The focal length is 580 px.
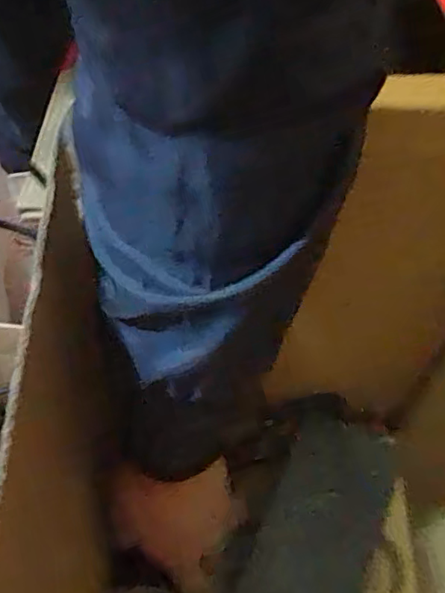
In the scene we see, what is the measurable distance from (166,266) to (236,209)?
39 mm

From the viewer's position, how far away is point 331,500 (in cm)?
53.0

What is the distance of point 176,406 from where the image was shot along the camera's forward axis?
56.7cm

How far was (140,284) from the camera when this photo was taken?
0.25 metres

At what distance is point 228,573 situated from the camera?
49.6 cm

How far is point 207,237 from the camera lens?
0.22 metres

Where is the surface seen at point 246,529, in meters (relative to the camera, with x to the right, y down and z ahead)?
(0.019, 0.204, 0.524)

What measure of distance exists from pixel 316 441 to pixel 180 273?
1.199ft

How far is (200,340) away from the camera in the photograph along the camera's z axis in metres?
0.24

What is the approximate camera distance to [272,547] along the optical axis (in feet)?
1.69

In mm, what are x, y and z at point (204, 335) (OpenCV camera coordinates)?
(-8, 16, 242)

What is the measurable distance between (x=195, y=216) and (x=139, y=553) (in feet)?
1.24

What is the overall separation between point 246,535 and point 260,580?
3.8 centimetres

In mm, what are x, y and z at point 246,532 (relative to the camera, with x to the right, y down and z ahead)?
(20, 206, 522)

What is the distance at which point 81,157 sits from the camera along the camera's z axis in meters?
0.25

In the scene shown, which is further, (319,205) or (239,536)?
(239,536)

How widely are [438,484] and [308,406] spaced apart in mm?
125

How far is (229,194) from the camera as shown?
20.8cm

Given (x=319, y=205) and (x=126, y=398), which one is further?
(x=126, y=398)

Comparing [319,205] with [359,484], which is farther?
[359,484]

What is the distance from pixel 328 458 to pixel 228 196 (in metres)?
0.39
